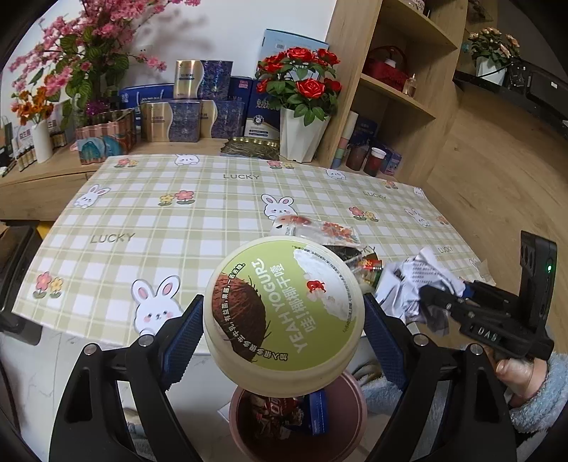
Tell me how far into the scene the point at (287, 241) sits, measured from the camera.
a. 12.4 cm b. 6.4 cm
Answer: a
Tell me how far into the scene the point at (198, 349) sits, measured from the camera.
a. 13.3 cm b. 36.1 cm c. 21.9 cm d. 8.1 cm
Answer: c
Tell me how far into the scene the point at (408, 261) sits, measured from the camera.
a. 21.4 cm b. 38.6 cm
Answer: a
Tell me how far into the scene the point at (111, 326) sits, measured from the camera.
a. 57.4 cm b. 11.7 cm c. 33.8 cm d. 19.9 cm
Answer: d
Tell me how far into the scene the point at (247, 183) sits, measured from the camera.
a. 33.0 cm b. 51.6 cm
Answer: b
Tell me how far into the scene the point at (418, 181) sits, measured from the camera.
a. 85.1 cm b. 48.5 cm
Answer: a
